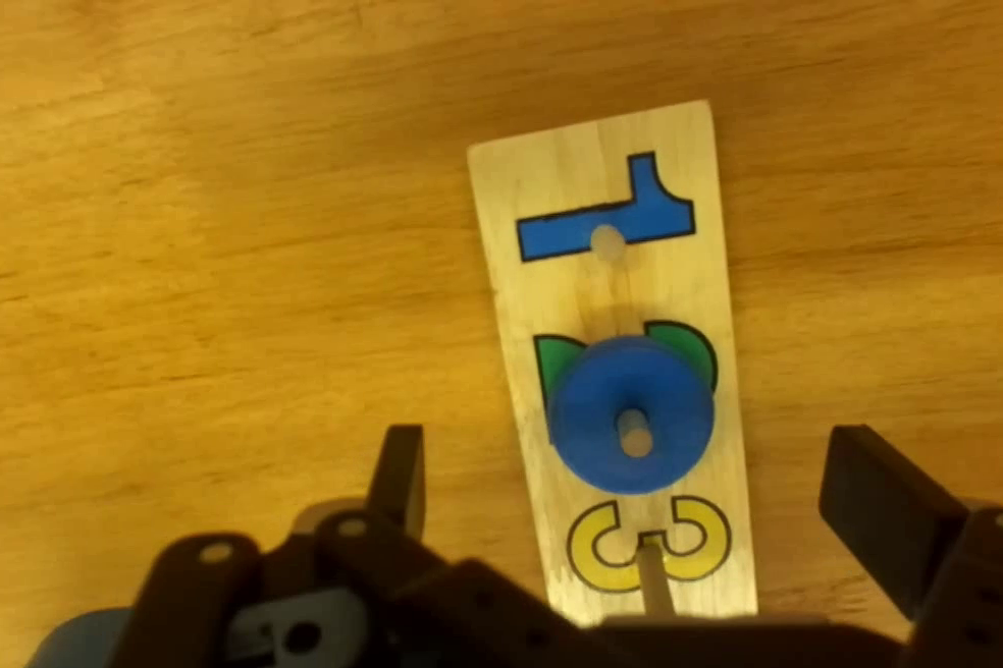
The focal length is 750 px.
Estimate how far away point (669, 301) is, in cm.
17.6
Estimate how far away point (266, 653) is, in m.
0.108
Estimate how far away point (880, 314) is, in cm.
18.2
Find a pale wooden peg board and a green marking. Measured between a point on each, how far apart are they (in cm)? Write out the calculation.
Pale wooden peg board: pixel (549, 171), depth ≈ 17.2 cm
Green marking: pixel (681, 337), depth ≈ 17.9 cm
Difference across the image ≈ 5.0 cm
Depth difference = 17.9 − 17.2 = 0.7 cm
Total distance = √(difference across the image² + depth difference²) = √(5.0² + 0.7²) = 5.0 cm
